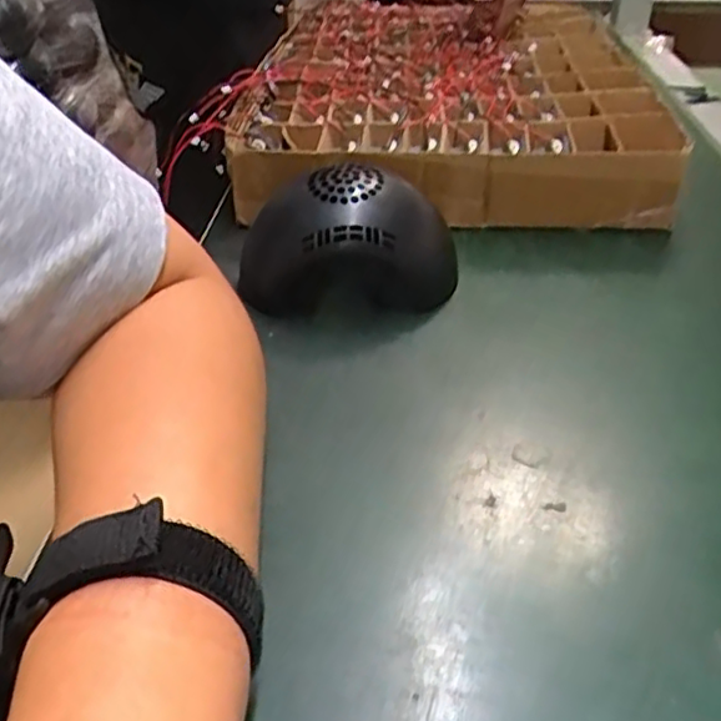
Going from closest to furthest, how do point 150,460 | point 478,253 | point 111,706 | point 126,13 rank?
point 111,706
point 150,460
point 478,253
point 126,13

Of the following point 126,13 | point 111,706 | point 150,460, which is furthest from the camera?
point 126,13

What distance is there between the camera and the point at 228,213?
543 mm

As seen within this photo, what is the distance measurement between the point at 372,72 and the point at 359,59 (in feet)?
0.119

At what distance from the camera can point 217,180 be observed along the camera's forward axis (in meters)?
0.672

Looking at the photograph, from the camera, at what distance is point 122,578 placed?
208 millimetres

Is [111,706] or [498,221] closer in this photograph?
[111,706]

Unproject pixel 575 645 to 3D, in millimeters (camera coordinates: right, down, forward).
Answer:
(75, 99, 268)

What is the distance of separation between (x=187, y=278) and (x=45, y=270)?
0.066 meters

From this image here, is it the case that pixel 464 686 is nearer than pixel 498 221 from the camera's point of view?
Yes

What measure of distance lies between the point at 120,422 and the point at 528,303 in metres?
0.278

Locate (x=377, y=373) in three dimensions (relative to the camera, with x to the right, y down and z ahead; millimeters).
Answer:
(9, 7, 411)

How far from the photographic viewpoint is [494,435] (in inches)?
14.47

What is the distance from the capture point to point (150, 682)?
189 mm

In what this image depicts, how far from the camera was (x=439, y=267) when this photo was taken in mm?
454

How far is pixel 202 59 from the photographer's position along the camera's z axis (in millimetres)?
756

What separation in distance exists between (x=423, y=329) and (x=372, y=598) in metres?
0.181

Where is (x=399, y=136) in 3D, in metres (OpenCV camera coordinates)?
(0.027, -0.155, 0.530)

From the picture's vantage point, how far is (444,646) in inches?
10.48

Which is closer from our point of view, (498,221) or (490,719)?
(490,719)

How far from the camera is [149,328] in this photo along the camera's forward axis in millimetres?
289

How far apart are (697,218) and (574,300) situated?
0.389ft

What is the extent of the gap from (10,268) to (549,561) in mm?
223
